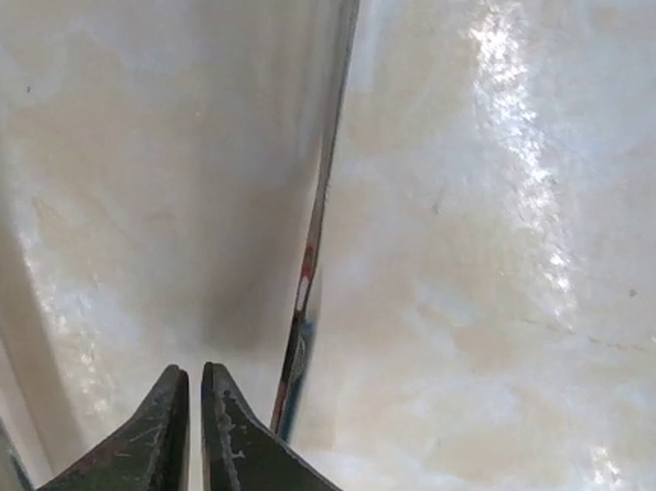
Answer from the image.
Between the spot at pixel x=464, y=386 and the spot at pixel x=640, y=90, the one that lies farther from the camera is the spot at pixel x=464, y=386.
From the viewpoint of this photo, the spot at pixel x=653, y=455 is 16.7 cm away.
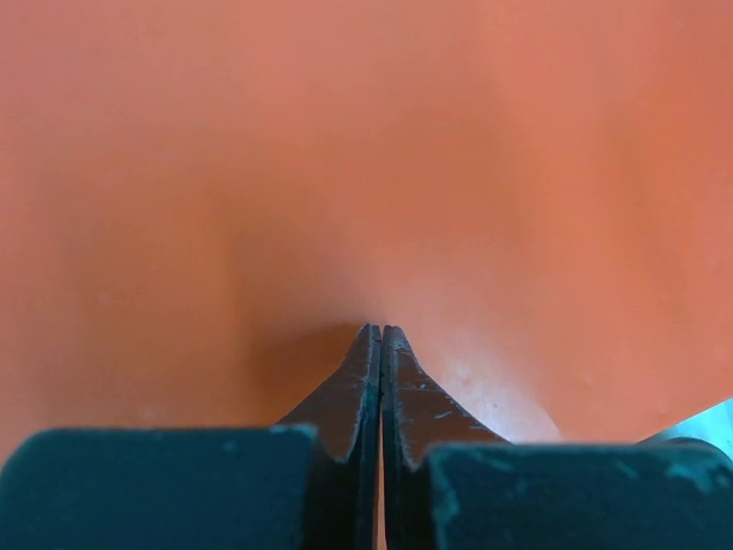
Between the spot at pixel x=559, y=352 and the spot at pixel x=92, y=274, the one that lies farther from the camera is the spot at pixel x=559, y=352.
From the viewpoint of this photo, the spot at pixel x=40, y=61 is 14.3 cm away.
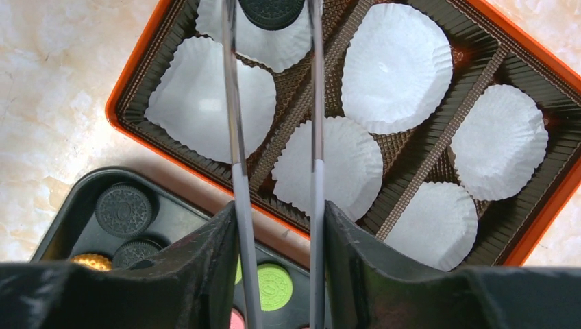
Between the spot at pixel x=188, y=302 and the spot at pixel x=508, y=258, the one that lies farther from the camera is the spot at pixel x=508, y=258.
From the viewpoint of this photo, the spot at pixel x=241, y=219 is 13.3 cm away.
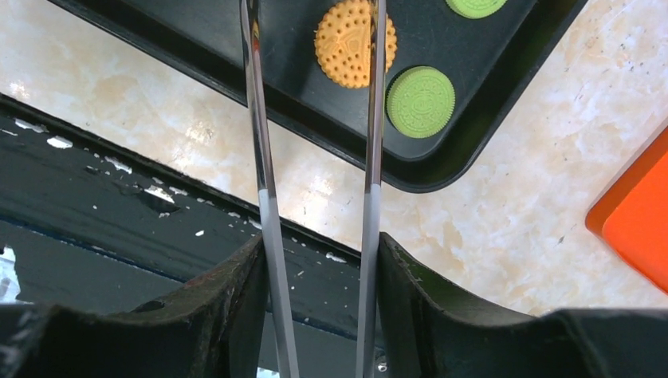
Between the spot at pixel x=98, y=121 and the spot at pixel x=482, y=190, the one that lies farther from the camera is the spot at pixel x=482, y=190.
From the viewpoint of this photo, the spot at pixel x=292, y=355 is 12.8 cm away.
